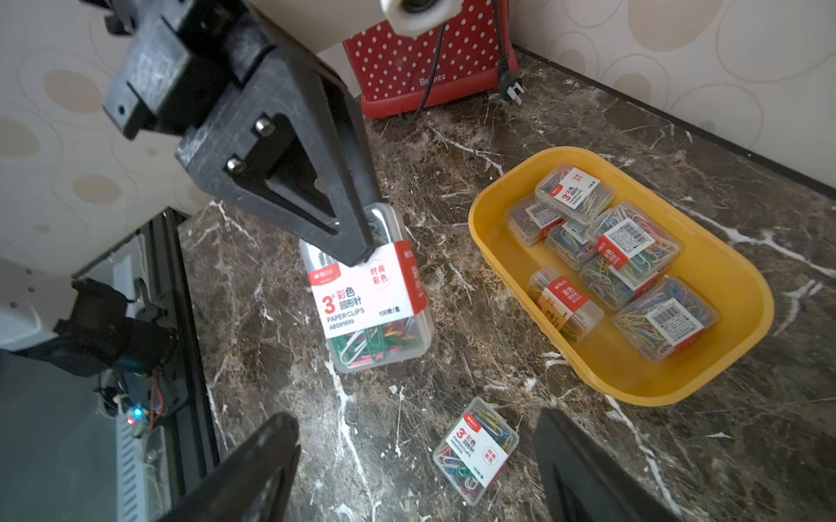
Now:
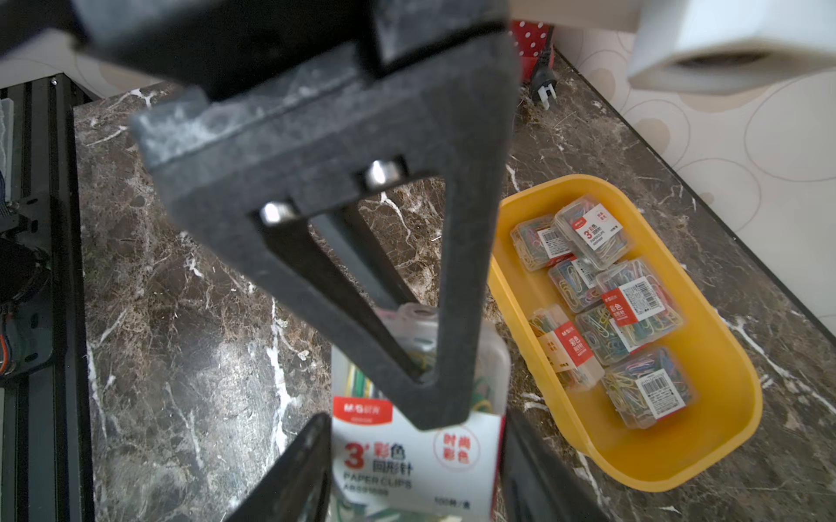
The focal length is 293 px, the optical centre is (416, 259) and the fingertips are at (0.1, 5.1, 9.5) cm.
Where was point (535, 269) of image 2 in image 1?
[533, 243]
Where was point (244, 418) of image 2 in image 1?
[316, 419]
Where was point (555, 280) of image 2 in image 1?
[553, 247]
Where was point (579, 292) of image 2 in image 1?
[576, 250]
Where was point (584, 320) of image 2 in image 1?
[586, 274]
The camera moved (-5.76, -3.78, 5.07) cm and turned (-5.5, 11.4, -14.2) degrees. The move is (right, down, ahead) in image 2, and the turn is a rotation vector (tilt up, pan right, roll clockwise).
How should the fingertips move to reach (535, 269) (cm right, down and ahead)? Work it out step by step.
Match in image 1: (533, 243)
Lens distortion: small
Without the rotation = (533, 243) rotated by (5.5, -11.4, 14.2) degrees = (474, 237)
Parallax in x = 474 − 535 = -61 px
Pixels from centre = 474 − 416 = 58 px
Depth = (focal length × move right − pixels from centre × move ahead) / parallax = (293 × (-5.76) − 58 × 5.07) / (-61) = (-1687.68 − 294.06) / (-61) = -1981.74 / (-61) = 32.5 cm
Right of the camera = (x − centre x) × depth / focal length = (535 − 416) × 32.5 / 293 = 13.2 cm
Down from the camera = (y − centre y) × depth / focal length = (269 − 259) × 32.5 / 293 = 1.1 cm
Offset = (right, down, depth) − fingertips = (13.2, 1.1, 32.5) − (0.1, 5.1, 9.5) = (13.1, -4.0, 23.0) cm
Would closing now pinch that exact spot? no
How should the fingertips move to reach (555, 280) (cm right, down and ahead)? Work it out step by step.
Match in image 1: (553, 247)
Lens distortion: small
Without the rotation = (553, 247) rotated by (5.5, -11.4, 14.2) degrees = (490, 246)
Parallax in x = 490 − 555 = -65 px
Pixels from centre = 490 − 416 = 74 px
Depth = (focal length × move right − pixels from centre × move ahead) / parallax = (293 × (-5.76) − 74 × 5.07) / (-65) = (-1687.68 − 375.18) / (-65) = -2062.86 / (-65) = 31.7 cm
Right of the camera ≈ 15.1 cm
Down from the camera ≈ 2.1 cm
Offset = (right, down, depth) − fingertips = (15.1, 2.1, 31.7) − (0.1, 5.1, 9.5) = (15.0, -3.0, 22.2) cm
Would closing now pinch that exact spot? no
